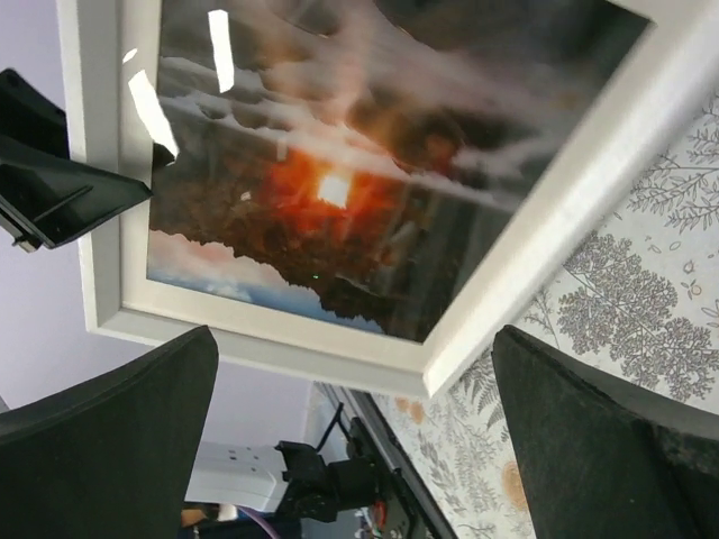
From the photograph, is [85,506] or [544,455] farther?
[544,455]

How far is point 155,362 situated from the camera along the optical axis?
0.108 m

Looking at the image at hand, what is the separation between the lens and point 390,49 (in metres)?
0.265

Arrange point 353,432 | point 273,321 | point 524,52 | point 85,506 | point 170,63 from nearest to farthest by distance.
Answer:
1. point 85,506
2. point 524,52
3. point 170,63
4. point 273,321
5. point 353,432

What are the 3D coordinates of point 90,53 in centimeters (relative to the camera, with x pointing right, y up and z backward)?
(-14.9, 11.9, -26.6)

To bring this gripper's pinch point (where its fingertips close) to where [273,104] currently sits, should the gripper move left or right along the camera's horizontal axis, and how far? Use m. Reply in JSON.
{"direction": "left", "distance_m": 0.049}

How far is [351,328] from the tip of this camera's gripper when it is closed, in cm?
25.8

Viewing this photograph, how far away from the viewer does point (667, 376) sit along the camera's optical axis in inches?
11.66

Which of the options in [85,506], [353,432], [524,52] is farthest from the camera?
[353,432]

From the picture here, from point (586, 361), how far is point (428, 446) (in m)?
0.254

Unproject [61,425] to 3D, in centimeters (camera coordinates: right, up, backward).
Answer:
(-4.6, -2.4, -7.4)

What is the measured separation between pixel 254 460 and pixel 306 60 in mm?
462

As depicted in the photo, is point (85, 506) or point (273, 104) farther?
point (273, 104)

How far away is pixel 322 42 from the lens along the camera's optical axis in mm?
264

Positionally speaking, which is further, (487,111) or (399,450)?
(399,450)

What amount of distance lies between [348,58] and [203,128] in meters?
0.102

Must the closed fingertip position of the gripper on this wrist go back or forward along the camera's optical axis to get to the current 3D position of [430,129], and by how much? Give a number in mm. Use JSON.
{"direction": "forward", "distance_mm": 144}

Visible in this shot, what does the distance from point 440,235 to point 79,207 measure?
245mm

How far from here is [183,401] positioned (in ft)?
0.396

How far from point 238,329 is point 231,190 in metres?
0.139

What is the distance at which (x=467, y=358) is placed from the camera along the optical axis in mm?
399

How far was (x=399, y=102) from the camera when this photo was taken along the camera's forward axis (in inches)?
11.15

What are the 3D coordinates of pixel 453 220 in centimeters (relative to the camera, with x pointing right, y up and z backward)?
(6.4, 3.3, -33.2)

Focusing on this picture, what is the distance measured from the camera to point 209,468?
530 mm

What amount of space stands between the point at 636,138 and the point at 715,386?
146 millimetres

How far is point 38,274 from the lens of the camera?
69.8 cm

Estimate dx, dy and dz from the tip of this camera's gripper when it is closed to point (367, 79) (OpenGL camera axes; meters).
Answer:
(0.007, 0.128, -0.126)
